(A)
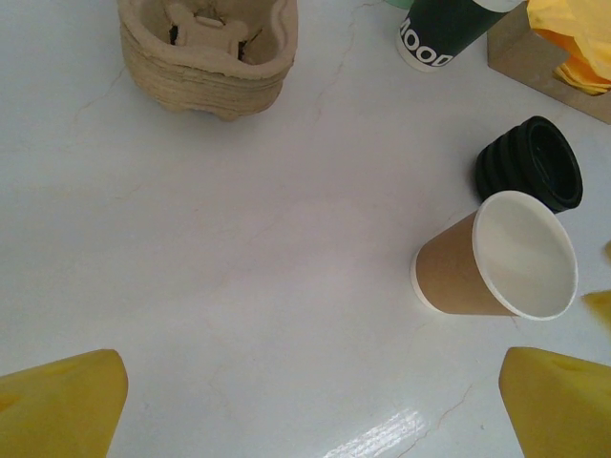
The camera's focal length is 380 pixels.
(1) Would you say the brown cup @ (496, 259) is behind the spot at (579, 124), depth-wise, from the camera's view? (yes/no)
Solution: No
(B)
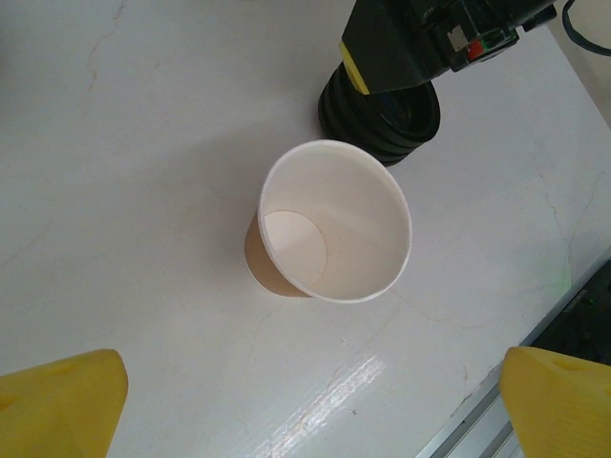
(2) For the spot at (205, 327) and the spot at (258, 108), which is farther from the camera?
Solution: That's the spot at (258, 108).
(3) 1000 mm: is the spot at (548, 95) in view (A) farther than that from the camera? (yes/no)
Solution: No
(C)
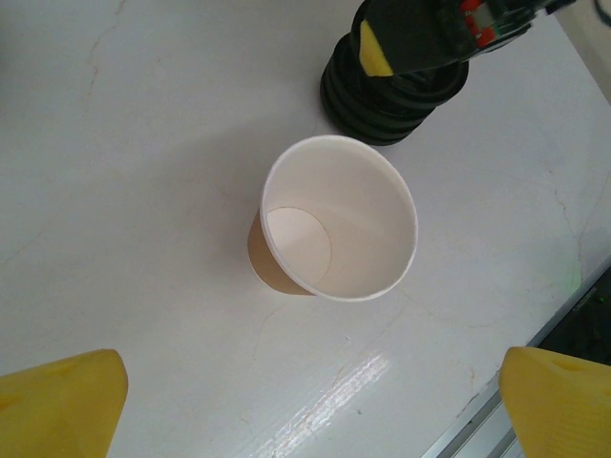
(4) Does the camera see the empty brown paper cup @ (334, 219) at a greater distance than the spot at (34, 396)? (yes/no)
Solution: Yes
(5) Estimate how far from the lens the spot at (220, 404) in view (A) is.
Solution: Depth: 240 mm.
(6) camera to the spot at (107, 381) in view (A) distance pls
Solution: About 87 mm.
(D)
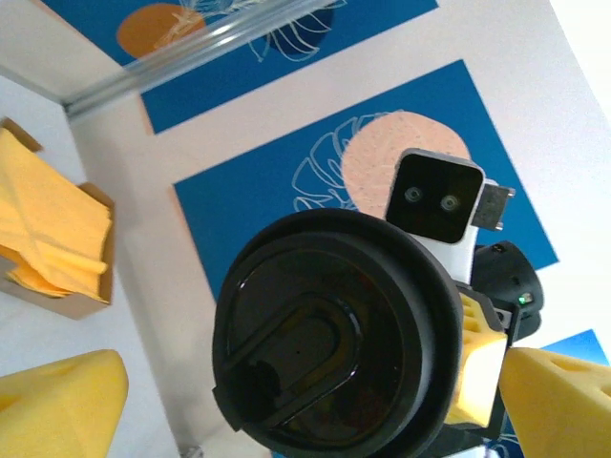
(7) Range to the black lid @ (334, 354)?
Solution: It's roughly 108 mm from the lens.
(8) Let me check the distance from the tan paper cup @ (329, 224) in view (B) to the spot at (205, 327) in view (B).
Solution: I get 111 mm.
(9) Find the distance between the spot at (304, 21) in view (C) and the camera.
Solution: That's 331 mm.
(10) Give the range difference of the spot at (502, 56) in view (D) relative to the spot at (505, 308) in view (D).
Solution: Estimated 508 mm.
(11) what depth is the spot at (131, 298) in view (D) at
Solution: About 747 mm from the camera.
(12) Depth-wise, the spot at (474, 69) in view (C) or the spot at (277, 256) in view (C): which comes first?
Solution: Pretty sure it's the spot at (277, 256) in view (C).
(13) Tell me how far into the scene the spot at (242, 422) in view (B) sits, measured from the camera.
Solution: Looks like 235 mm.
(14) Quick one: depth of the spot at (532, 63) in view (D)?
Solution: Estimated at 698 mm.
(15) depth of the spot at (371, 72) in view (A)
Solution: 373 mm.
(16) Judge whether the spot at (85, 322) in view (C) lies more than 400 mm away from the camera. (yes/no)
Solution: No
